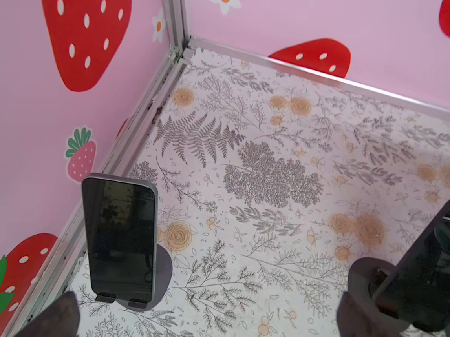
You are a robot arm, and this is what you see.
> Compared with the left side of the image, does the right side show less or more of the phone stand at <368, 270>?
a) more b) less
a
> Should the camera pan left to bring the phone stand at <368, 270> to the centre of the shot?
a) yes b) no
b
